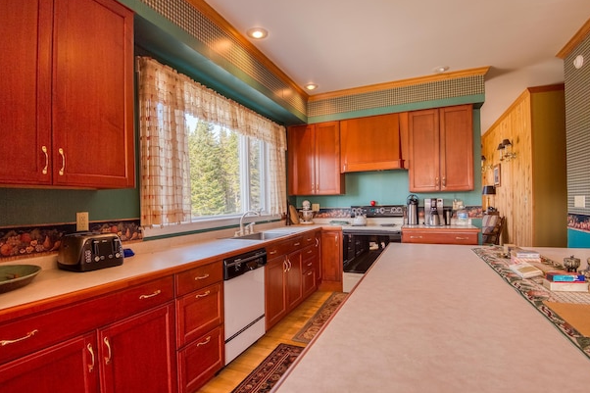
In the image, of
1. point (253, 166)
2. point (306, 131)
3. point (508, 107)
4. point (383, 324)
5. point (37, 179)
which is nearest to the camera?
point (383, 324)

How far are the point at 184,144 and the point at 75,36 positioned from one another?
1.05m

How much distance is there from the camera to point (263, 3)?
7.43 ft

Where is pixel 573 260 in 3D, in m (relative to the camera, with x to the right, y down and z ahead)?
(1.16, 0.26, 1.30)

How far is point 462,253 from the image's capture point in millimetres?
1851

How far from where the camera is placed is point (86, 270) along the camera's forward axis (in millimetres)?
1506

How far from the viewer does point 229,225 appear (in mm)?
3121

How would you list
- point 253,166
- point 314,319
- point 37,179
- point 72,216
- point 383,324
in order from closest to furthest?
point 383,324 < point 37,179 < point 72,216 < point 314,319 < point 253,166

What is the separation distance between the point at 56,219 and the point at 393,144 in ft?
11.7

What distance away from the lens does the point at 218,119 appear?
9.41ft

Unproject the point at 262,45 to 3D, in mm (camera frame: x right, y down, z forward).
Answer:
(-311, -1424, 2890)

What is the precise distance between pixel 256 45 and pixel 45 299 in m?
2.59

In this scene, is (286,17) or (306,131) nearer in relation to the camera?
(286,17)

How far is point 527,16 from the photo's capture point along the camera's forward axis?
99.7 inches

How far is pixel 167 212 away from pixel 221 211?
2.98ft

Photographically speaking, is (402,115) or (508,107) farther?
(508,107)

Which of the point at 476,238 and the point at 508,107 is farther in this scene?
the point at 508,107

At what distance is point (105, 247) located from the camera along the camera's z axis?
1.59 m

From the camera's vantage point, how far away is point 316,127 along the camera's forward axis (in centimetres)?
439

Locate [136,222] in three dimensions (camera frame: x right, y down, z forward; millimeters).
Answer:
(-1101, 184, 2110)

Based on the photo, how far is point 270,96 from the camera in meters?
3.29

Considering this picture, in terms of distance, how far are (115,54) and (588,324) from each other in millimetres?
2233

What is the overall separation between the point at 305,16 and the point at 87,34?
1584 mm
